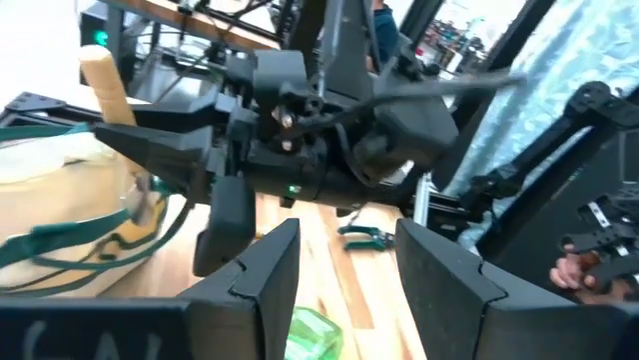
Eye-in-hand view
fingertips to the wooden handle at (98, 60) along approach axis (centimeters) = 10.3
left/right shift for the wooden handle at (98, 60) (centimeters) = left by 14.1
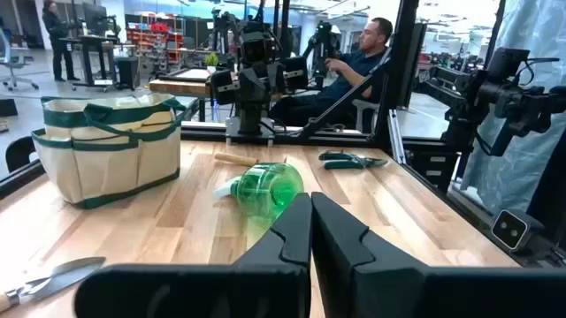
fingertips to the bottle at (266, 189) along approach axis (centimeters) = 24.4
left/right shift for the bottle at (266, 189) (centimeters) = left by 3.5
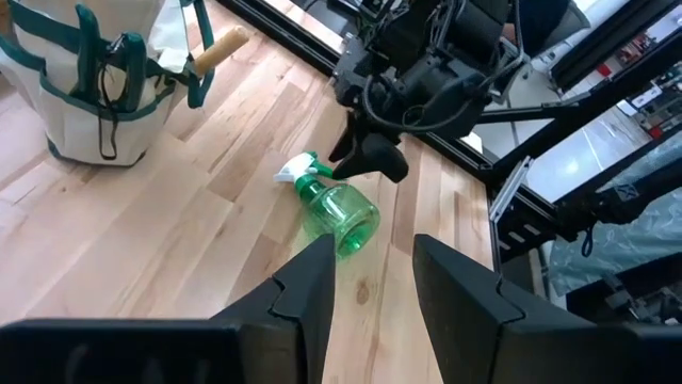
fingertips to the bag at (96, 58) along approach axis (centimeters) = 18.9
left/right shift for the wooden handle at (236, 37) (centimeters) = left by 11.3
